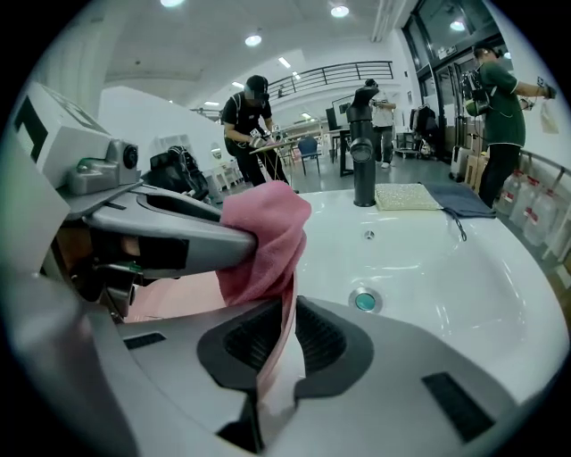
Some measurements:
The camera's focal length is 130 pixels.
<question>I wonder if the point at [169, 162] is further away from the camera than the cloth at pixel [265, 236]. Answer in JSON.</question>
<answer>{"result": true}</answer>
<question>I need the actual distance from the cloth at pixel [265, 236] to the point at [326, 180], not the on-screen one. Measure in centimeters. No need to be exact. Answer in JSON.</question>
<answer>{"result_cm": 226}</answer>
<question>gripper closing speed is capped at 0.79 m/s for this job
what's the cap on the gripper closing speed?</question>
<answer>the gripper closing speed is capped at 0.79 m/s.</answer>
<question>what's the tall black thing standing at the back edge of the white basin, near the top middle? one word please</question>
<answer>faucet</answer>
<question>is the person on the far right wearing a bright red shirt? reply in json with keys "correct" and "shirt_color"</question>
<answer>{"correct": false, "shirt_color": "green"}</answer>
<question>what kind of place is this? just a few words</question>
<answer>a large indoor workspace</answer>
